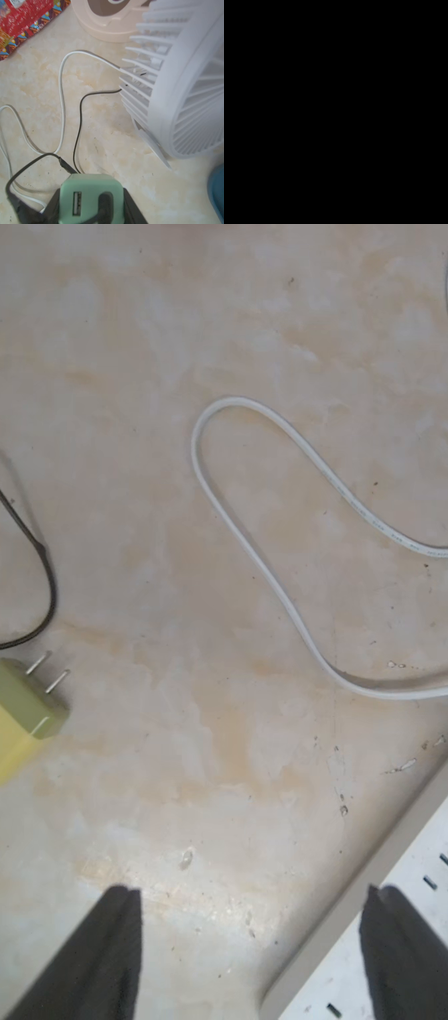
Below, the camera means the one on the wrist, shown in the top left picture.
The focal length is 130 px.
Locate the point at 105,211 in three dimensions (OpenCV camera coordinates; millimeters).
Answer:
(-4, 51, 67)

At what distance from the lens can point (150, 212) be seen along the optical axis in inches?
6.87

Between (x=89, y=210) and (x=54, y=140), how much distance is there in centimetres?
16.8

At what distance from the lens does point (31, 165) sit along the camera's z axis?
21.7 cm

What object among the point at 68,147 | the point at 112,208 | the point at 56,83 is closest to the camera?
the point at 112,208

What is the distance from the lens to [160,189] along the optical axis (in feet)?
0.577

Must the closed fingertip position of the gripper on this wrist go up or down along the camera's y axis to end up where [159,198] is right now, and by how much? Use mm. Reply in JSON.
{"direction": "down", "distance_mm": 53}

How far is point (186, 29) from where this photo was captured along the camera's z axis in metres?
0.083

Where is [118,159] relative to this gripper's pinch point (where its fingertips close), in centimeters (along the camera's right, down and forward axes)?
(2.3, 1.2, 9.8)

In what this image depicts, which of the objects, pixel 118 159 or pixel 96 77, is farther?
pixel 96 77

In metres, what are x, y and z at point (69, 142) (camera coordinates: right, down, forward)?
(-0.073, 0.049, 0.208)

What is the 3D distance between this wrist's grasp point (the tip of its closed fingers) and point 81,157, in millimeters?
115

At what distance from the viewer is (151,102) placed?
0.100 m

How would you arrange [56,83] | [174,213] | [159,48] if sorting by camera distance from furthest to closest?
[56,83] > [174,213] > [159,48]

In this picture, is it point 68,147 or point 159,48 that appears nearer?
point 159,48

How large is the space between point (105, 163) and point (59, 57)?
19.8 cm

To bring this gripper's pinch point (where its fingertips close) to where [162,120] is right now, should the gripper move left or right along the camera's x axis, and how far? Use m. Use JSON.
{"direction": "right", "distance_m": 0.050}

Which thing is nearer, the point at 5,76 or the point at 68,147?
the point at 68,147

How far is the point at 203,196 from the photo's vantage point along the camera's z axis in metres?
0.168

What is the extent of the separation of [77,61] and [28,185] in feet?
0.771

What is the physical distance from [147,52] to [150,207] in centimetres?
17.9

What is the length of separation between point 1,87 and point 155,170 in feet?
1.130

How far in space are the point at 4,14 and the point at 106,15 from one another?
0.626 ft

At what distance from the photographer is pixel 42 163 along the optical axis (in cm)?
21.3

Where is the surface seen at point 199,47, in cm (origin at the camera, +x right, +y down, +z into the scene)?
(4.6, -3.2, 7.8)

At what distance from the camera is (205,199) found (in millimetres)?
167

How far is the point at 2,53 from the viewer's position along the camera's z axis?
232 millimetres
